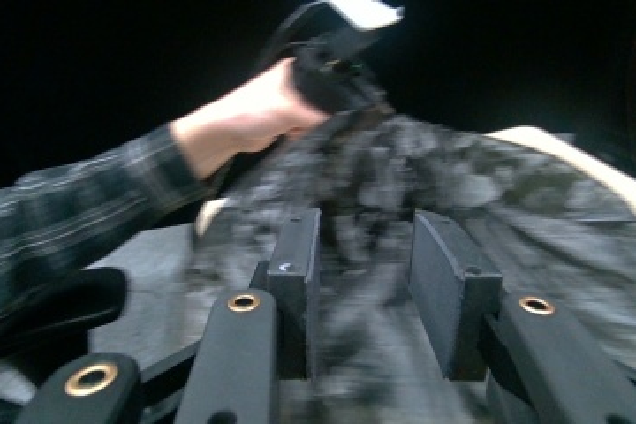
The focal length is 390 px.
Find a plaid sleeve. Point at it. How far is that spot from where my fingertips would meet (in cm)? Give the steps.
Where the fingertips would meet: pixel (358, 234), depth ≈ 11.2 cm
Plaid sleeve: pixel (37, 227), depth ≈ 33.9 cm
Ahead = object depth − fingertip depth = 33.9 − 11.2 = 22.7 cm
Right of the fingertips ≈ -26.7 cm
Down from the fingertips ≈ 0.7 cm
Straight-line distance = √(ahead² + right² + down²) = √(22.7² + (-26.7)² + 0.7²) = 35.1 cm
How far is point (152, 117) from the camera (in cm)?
115.6
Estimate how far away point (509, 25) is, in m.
1.278
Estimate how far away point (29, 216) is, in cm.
33.6
